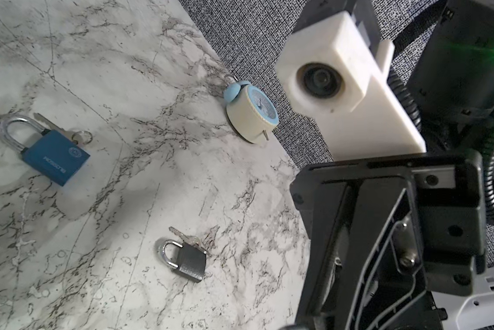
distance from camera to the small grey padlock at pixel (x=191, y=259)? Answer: About 30.0 cm from the camera.
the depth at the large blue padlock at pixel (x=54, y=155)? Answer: Its depth is about 24.2 cm.
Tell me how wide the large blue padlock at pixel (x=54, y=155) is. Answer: I'd put it at 3.2 cm.
